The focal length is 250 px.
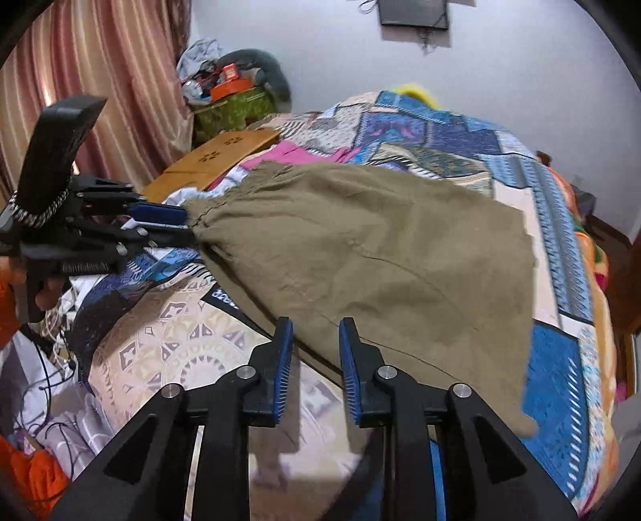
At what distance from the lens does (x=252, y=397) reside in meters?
0.069

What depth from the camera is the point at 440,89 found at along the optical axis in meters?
1.065

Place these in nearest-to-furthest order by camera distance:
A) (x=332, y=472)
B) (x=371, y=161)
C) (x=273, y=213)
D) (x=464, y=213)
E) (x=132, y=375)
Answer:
1. (x=332, y=472)
2. (x=132, y=375)
3. (x=273, y=213)
4. (x=464, y=213)
5. (x=371, y=161)

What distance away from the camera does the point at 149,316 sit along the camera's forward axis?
16.2 cm

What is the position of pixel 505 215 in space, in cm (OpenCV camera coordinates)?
(28.1, -7.4, 27.6)

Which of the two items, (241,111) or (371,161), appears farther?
(241,111)

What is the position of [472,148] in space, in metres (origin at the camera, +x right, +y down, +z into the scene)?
(0.391, -0.287, 0.462)

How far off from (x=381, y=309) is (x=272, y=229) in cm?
10.9

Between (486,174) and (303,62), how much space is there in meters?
1.577

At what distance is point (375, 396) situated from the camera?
7.0 cm

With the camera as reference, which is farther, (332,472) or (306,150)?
(306,150)

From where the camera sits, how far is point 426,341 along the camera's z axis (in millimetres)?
149

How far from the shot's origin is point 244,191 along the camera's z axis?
26.2 cm

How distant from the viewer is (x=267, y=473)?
3.52 inches

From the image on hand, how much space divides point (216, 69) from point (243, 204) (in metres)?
1.916

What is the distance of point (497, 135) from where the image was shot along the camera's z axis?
459 millimetres

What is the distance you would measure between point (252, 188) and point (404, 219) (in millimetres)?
167
